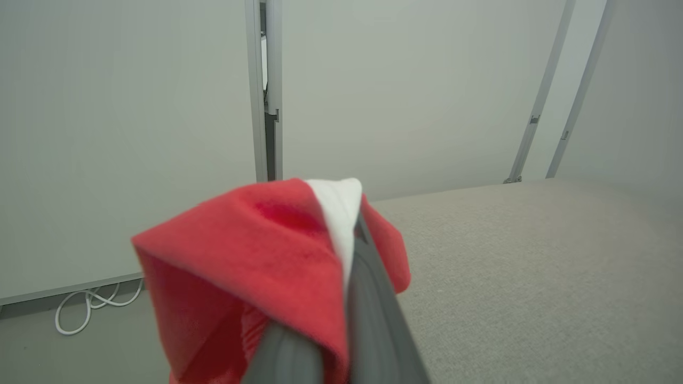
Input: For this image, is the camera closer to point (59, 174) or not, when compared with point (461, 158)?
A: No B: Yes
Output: B
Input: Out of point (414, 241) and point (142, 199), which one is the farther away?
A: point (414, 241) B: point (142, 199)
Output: B
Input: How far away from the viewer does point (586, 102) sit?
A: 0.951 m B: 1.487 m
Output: A
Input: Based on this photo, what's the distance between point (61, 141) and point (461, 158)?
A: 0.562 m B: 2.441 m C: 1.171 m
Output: C
